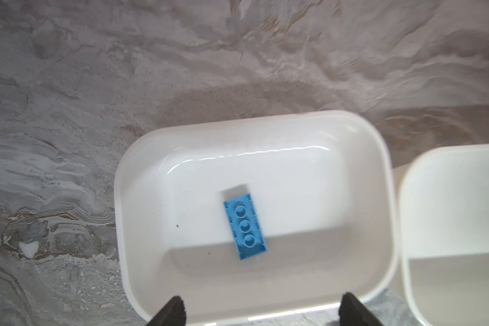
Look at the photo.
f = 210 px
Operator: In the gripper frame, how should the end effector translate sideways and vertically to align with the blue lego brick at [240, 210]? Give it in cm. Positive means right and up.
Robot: -2.4, -3.7
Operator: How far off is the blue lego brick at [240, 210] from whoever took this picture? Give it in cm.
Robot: 22.9
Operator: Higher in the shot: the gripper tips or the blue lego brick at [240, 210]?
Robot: the blue lego brick at [240, 210]
